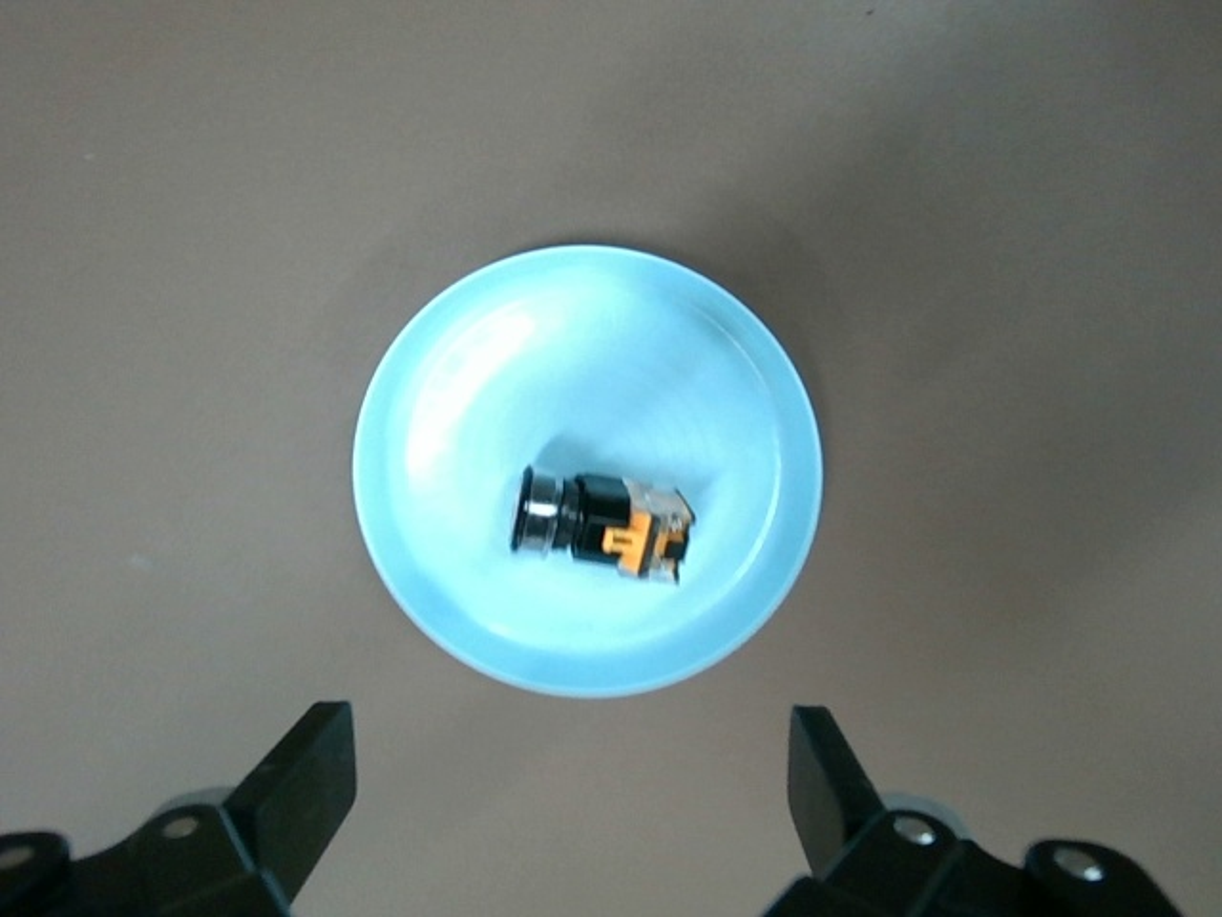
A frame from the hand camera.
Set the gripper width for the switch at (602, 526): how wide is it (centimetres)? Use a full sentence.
The true width of the switch at (602, 526) is 3.4 centimeters.

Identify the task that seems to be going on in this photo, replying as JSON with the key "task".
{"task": "using a gripper to pick up an object from a dish or place it there"}

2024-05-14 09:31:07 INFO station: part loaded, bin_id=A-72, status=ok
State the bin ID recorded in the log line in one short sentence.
The bin ID recorded in the log line is A-72.

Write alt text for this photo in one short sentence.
A small black, orange and silver component lies in a round light blue dish, with two dark gripper fingers below.

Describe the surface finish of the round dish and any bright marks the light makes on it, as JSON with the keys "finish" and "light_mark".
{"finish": "smooth and glossy", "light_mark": "a bright white reflection on the upper left of the inside"}

